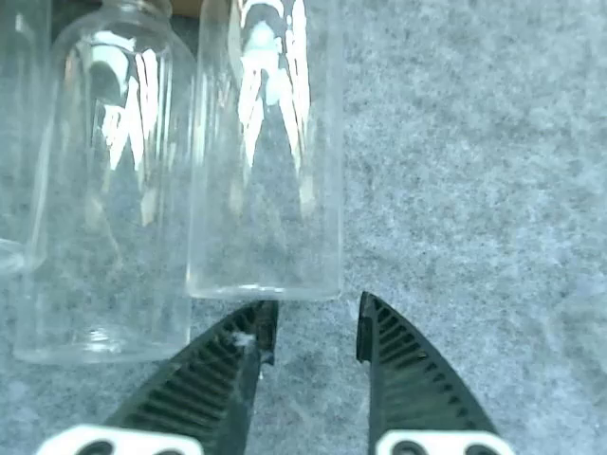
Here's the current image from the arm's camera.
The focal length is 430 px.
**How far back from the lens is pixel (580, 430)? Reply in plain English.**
Pixel (580, 430) sits 13.1 cm from the camera.

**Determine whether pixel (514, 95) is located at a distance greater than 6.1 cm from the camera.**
yes

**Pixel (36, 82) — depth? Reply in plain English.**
Along the camera's viewing axis, pixel (36, 82) is 14.6 cm out.

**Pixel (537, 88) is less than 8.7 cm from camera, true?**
no

